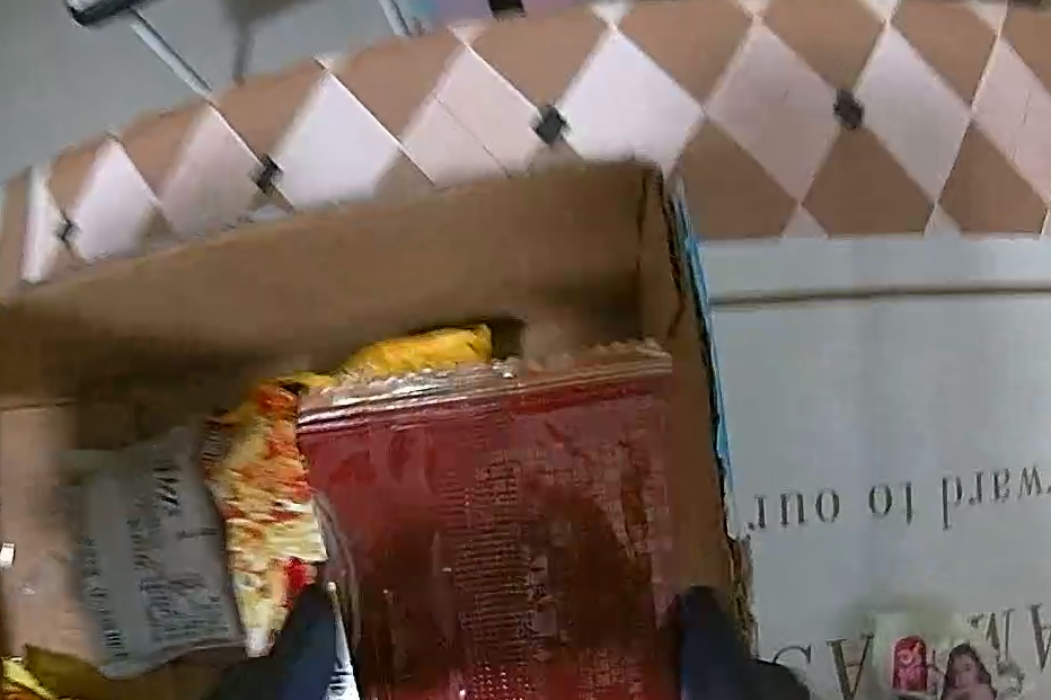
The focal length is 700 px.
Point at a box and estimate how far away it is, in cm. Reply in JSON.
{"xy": [329, 265], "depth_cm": 16.2}
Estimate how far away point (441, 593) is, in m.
0.102
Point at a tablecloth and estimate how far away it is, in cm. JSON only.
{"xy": [961, 378], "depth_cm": 21.2}
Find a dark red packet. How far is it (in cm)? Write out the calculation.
Pixel: (510, 570)
Edge pixels: (349, 620), (667, 579)
Apparent size = sqrt((667 - 349)^2 + (620 - 579)^2) = 321 px
True size: about 4.9 cm
Depth = focal length * true size / apparent size = 700 * 4.9 / 321 = 10.7 cm
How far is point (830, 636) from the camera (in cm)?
21.6
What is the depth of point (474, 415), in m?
0.102
